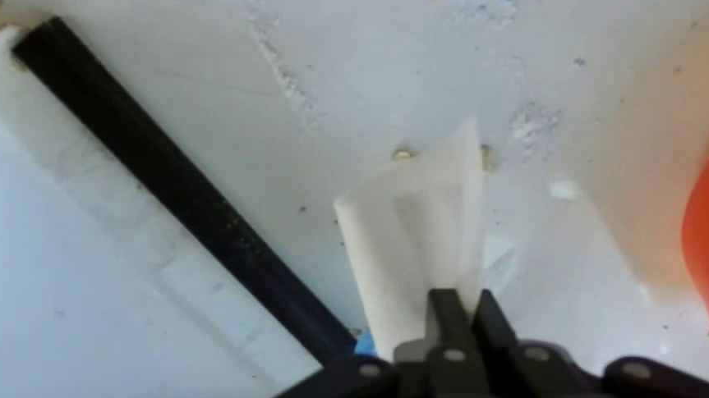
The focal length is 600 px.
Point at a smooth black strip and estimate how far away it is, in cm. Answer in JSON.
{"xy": [50, 51], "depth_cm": 19.7}
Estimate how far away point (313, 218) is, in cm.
23.6
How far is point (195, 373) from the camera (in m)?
0.269
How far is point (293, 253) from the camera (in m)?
0.245
